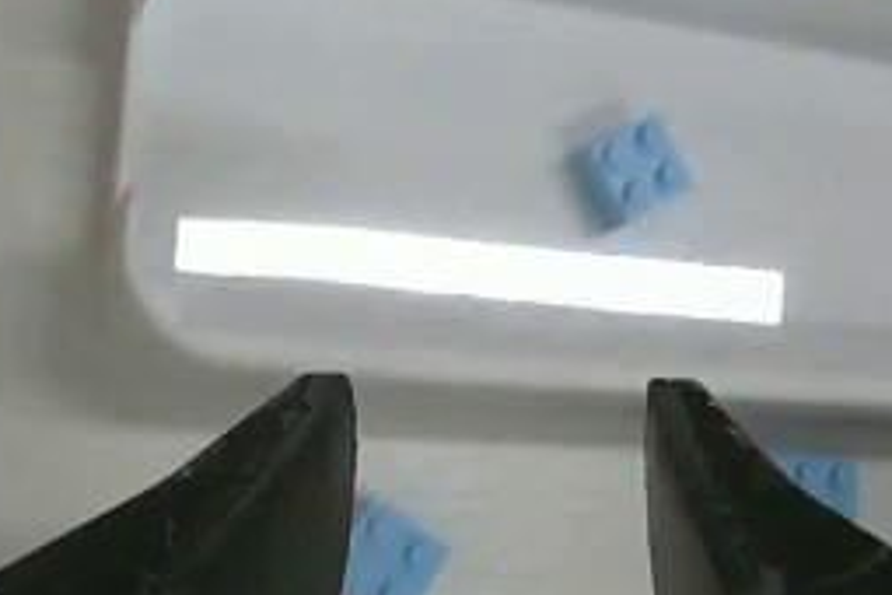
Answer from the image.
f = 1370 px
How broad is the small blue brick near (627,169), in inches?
0.7 inches, roughly.
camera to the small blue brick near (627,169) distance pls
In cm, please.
Around 24.5 centimetres.
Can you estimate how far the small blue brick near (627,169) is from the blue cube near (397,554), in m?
About 0.078 metres.
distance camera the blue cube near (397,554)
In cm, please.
Depth: 22.1 centimetres.
